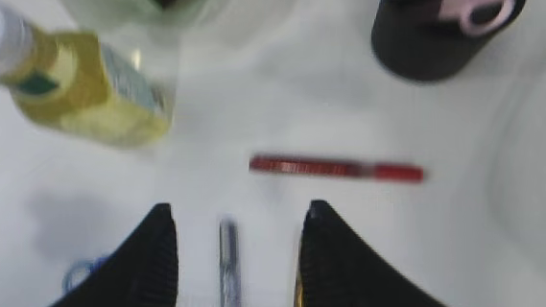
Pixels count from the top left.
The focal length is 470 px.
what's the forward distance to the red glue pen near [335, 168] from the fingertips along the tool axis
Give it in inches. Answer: Approximately 8in.
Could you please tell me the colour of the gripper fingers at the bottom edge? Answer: Black.
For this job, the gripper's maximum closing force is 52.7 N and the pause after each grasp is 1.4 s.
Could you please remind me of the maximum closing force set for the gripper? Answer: 52.7 N
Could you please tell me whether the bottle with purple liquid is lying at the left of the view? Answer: The bottle looks yellow-green, not purple.
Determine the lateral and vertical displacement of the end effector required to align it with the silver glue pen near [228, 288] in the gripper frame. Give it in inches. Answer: Approximately 0in to the left and 7in down.
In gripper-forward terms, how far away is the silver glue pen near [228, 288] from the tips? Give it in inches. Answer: About 7in.
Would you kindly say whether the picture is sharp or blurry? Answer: It is blurry.
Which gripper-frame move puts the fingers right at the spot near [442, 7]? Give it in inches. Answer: Estimate: 6in to the right, 0in up and 9in forward.
